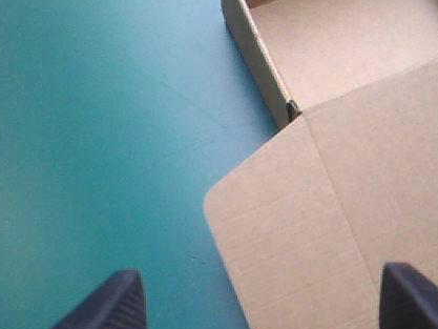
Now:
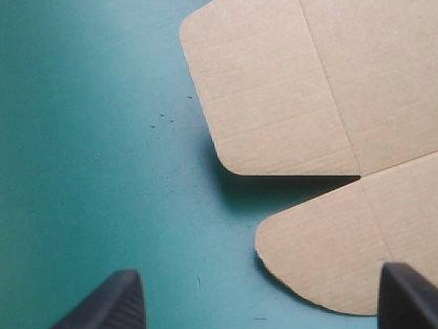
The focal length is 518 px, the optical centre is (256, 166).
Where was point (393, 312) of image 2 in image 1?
on the gripper
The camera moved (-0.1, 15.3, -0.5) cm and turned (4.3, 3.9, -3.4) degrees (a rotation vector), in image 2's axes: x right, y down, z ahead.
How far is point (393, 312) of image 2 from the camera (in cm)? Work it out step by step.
Match in image 1: it moves with the camera, so can't triangulate
Depth ≈ 10.7 cm
